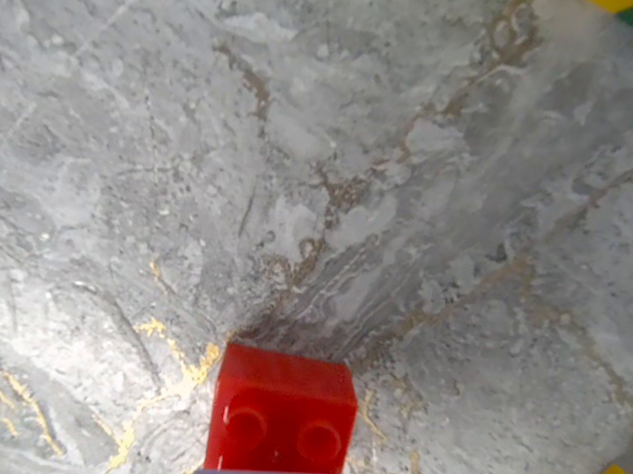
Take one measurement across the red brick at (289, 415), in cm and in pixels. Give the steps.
Real span ≈ 3.1 cm
Edge pixels: (212, 404), (354, 425)
Span in the image = √((354 - 212)² + (425 - 404)²) = 144 px
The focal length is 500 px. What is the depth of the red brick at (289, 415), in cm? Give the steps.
Depth = focal length × real span / span in the image = 500 × 3.1 / 144 = 10.8 cm
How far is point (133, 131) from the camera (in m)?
0.11
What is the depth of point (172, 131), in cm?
11.3
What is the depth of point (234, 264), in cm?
12.2
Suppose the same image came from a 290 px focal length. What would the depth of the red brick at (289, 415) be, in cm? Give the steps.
Depth = focal length × real span / span in the image = 290 × 3.1 / 144 = 6.2 cm
